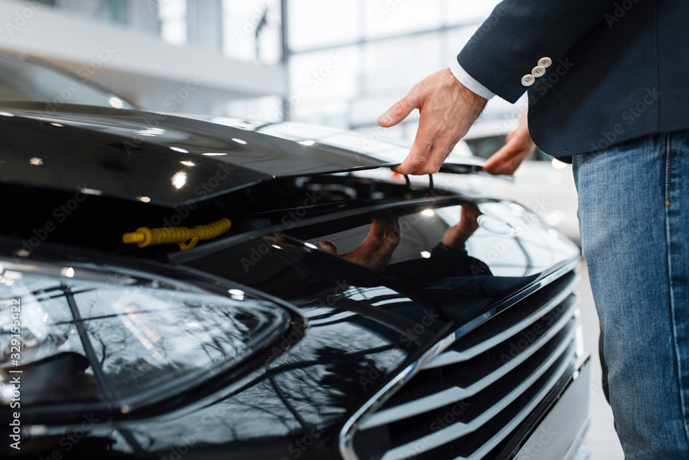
Relative to the camera, the white shirt cuff sits at a depth of seventy-seven centimetres.
The camera sees the surface at (155, 161) at a depth of sixty-eight centimetres.
The depth of the surface at (307, 342) is sixty-two centimetres.
In this image, the depth of the surface at (528, 12) is roughly seventy-one centimetres.
The camera sees the surface at (455, 94) at a depth of seventy-eight centimetres.
